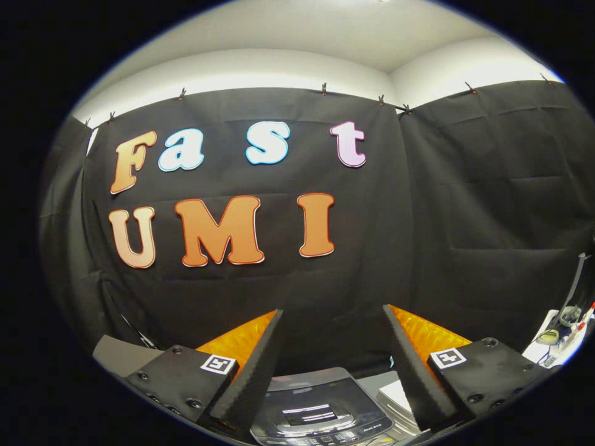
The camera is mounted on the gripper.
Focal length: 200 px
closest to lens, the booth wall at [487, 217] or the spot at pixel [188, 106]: the booth wall at [487, 217]
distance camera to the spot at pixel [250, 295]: 87.8 cm
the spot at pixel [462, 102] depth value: 65.8 cm
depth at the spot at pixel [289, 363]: 88.4 cm
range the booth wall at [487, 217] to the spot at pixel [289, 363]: 136.1 cm
